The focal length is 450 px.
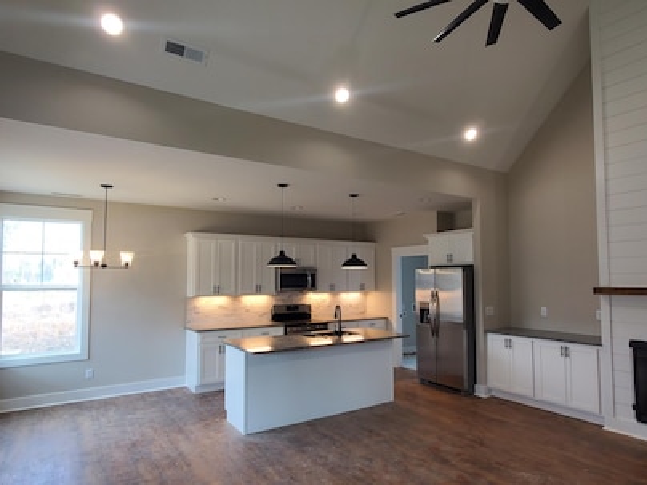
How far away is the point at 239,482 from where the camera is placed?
3.44 metres

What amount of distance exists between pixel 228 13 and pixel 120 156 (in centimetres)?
154

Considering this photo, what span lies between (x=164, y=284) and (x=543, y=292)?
202 inches

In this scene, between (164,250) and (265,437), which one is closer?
(265,437)

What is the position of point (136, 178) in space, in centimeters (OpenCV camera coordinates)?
(-195, -67, 476)

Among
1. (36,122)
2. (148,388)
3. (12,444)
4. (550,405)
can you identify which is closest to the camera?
(36,122)

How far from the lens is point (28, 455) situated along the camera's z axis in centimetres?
404

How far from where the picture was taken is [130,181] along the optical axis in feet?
16.1

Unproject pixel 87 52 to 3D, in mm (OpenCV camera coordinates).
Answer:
(-1713, -1383, 3312)

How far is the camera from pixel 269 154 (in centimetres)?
421

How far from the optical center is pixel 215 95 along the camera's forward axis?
3890mm

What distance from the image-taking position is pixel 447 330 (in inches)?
238

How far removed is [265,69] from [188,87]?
0.65m

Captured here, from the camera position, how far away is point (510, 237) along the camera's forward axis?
6.14m

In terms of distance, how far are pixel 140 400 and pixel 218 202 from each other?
107 inches

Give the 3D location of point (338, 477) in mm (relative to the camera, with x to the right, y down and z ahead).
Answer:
(120, 1825, 3492)

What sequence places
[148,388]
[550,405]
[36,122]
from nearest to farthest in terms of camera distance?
1. [36,122]
2. [550,405]
3. [148,388]

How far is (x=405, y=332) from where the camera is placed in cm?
889

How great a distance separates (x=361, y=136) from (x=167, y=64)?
2.10 m

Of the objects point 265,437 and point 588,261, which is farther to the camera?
point 588,261

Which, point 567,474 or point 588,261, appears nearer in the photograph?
point 567,474

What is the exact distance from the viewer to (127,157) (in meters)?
4.00

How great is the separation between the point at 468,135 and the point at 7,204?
18.2 ft
